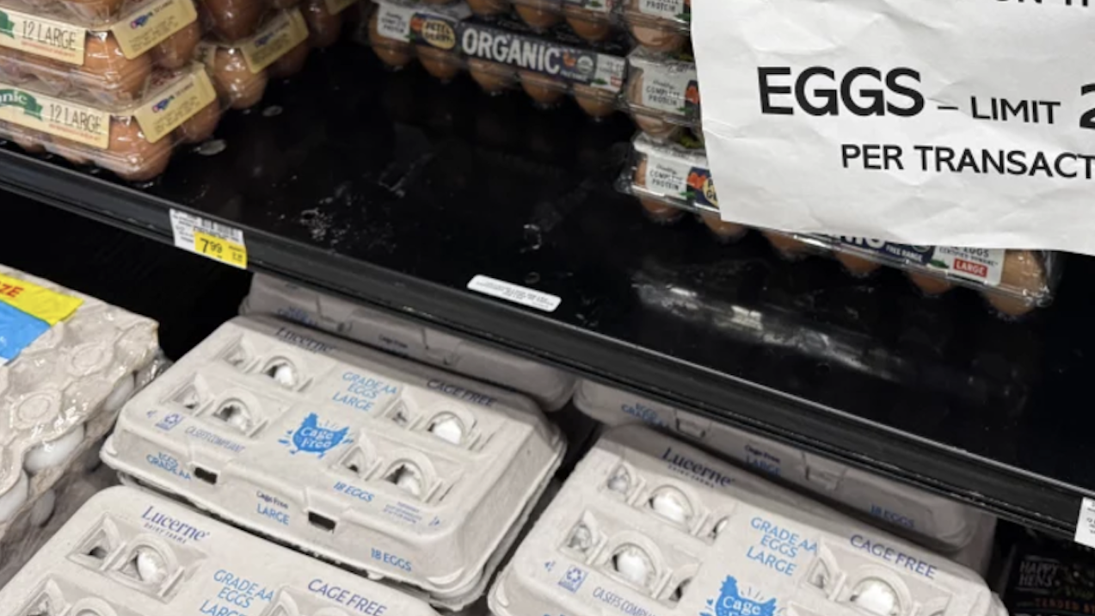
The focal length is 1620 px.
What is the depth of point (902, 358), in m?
0.813
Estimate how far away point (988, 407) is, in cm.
78.1
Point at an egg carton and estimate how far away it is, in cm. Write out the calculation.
Position in the image: (342, 454)
Endpoints: (129, 403), (535, 499)
Size in the image = sqrt((535 - 129)^2 + (499 - 403)^2) = 417 px
True size: about 22.8 cm
Depth = focal length * true size / size in the image = 1620 * 22.8 / 417 = 88.6 cm
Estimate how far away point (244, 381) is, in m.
0.921
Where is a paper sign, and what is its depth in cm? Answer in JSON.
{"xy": [1030, 21], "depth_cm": 68.8}
